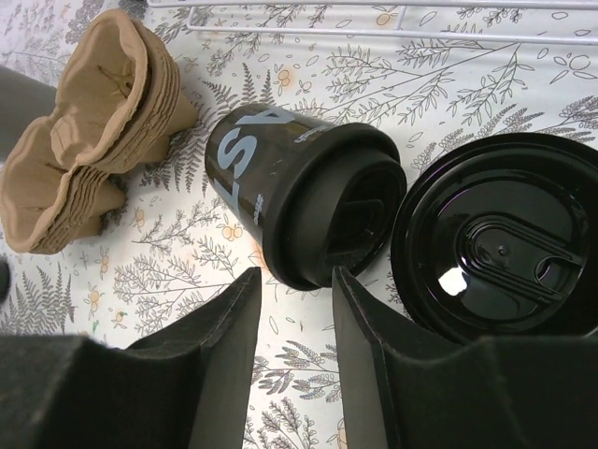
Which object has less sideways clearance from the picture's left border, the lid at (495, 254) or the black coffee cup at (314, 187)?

the black coffee cup

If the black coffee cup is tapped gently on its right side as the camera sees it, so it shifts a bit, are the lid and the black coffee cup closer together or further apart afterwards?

further apart

